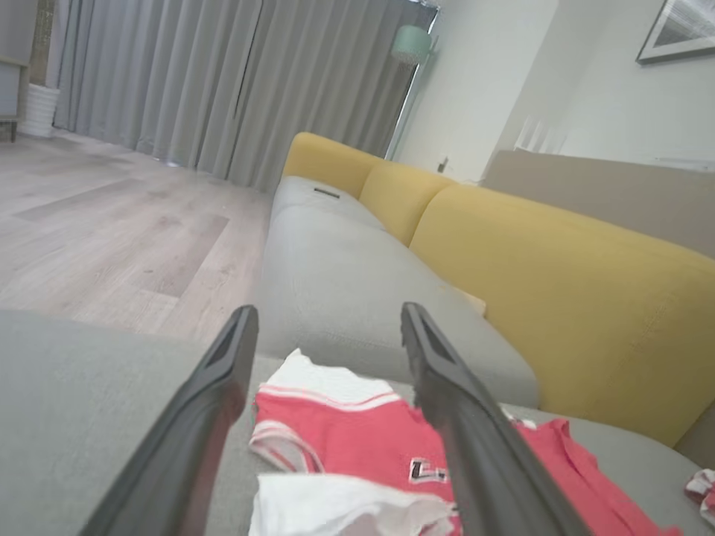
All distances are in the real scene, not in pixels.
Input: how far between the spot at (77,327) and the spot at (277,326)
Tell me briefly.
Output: Just about 353 millimetres.
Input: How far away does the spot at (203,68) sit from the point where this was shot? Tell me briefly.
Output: The spot at (203,68) sits about 3190 millimetres away.
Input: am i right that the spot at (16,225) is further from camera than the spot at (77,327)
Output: Yep
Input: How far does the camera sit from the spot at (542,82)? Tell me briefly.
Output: The spot at (542,82) sits about 1842 millimetres away.
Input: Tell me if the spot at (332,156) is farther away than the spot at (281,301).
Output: Yep
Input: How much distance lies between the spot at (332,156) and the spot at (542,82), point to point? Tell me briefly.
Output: Somewhere around 1465 millimetres.
